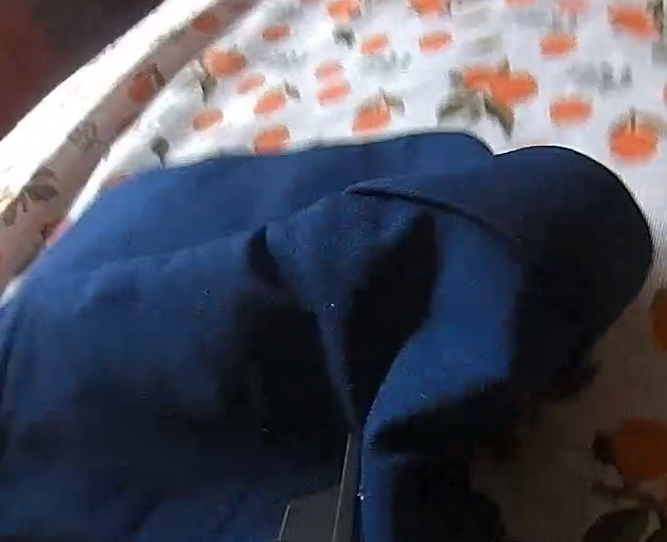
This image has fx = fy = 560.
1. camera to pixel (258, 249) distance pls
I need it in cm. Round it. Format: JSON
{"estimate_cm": 15}
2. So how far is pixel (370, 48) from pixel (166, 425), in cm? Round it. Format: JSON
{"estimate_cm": 27}
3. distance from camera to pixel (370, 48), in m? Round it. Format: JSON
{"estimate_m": 0.33}
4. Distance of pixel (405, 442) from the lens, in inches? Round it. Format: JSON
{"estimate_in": 4}
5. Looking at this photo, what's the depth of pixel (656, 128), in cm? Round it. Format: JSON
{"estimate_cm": 20}
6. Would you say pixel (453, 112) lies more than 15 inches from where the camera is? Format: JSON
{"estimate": false}
